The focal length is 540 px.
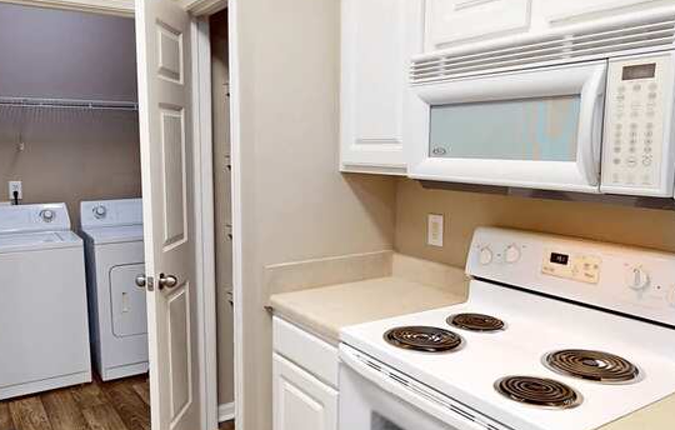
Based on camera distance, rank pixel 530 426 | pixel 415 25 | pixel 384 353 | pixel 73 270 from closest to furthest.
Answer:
1. pixel 530 426
2. pixel 384 353
3. pixel 415 25
4. pixel 73 270

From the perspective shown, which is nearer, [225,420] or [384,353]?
[384,353]

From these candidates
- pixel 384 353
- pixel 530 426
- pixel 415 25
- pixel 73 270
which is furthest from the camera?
pixel 73 270

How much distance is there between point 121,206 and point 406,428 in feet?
9.81

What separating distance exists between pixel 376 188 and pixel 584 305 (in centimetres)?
97

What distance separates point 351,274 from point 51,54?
282 centimetres

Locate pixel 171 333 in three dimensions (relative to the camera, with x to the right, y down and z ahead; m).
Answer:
(-0.69, 0.49, 2.28)

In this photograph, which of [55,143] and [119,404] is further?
[55,143]

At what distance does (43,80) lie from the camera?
3.71 meters

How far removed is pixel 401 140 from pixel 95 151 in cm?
288

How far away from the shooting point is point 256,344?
2038mm

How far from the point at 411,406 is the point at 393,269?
1.00m

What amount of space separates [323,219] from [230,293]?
2.81 ft

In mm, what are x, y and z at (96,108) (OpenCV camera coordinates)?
(-1670, -742, 3816)

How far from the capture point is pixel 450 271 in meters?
2.03

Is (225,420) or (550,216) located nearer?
(550,216)

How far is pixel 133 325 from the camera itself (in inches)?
133

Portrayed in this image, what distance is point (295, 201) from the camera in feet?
6.67

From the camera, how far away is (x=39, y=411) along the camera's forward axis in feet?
9.67

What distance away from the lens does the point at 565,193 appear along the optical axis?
1.31 meters

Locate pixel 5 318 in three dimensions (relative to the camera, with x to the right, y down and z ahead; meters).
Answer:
(-1.81, 0.56, 2.99)

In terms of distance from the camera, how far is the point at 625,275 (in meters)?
1.40

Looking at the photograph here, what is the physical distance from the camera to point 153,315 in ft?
6.84
